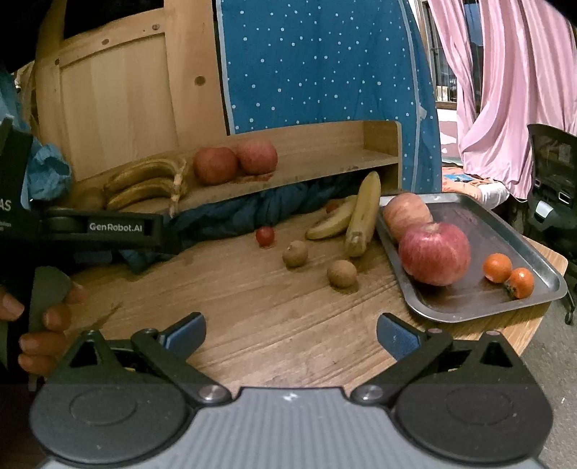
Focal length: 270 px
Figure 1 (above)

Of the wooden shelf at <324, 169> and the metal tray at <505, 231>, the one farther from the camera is the wooden shelf.
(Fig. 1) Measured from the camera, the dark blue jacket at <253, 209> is 38.6 cm away.
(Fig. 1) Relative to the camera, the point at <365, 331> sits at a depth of 20.3 cm.
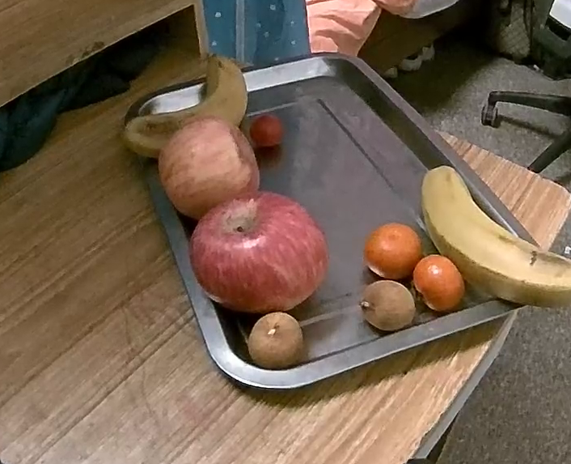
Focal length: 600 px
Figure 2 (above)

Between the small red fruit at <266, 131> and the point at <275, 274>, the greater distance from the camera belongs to the small red fruit at <266, 131>.
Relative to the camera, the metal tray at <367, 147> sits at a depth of 44.0 cm.
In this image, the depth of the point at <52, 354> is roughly 31.1 cm.
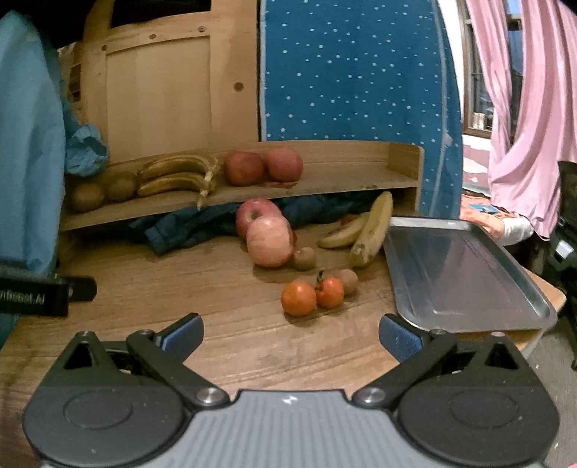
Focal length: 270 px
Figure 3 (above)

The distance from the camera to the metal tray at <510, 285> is 26.6 cm.
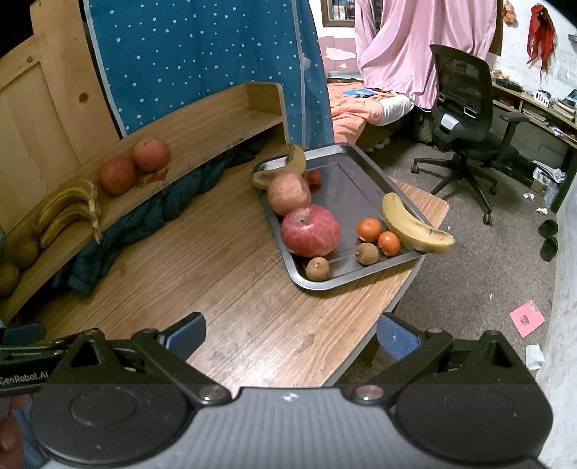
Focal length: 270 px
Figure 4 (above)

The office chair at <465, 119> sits 106.6 cm from the camera.
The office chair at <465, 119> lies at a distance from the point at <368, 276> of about 135.2 cm.
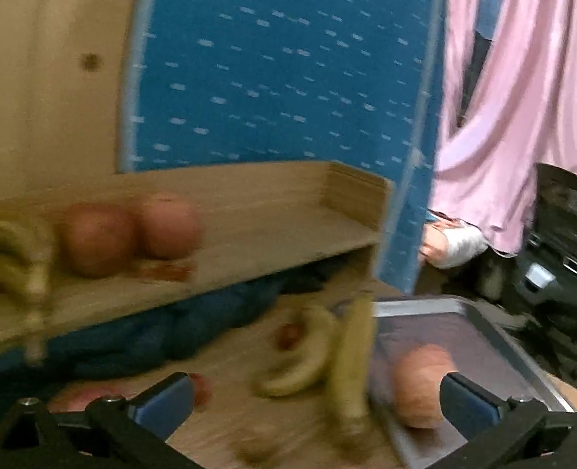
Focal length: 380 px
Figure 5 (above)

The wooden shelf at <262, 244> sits 41.3 cm from the camera.
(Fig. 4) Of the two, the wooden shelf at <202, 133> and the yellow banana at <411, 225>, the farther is the wooden shelf.
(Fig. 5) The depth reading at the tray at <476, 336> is 40.6 cm.
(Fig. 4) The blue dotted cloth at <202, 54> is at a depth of 41.5 cm.
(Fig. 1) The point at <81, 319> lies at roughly 23.8 cm from the camera.
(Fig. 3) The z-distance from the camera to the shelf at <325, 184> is 47.2 cm.
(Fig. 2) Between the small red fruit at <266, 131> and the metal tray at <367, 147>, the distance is 7.5 cm.
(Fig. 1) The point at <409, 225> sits 27.1 cm from the camera.
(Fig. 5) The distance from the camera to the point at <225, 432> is 25.4 cm.
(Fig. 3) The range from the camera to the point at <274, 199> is 44.6 cm.
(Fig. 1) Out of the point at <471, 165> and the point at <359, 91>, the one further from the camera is the point at <471, 165>.
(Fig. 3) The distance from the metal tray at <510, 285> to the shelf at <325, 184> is 34.0 cm.
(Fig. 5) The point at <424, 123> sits 57.7 cm from the camera.
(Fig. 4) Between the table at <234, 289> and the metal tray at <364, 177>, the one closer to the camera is the table.
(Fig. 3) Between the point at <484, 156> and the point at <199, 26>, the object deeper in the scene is the point at <484, 156>.
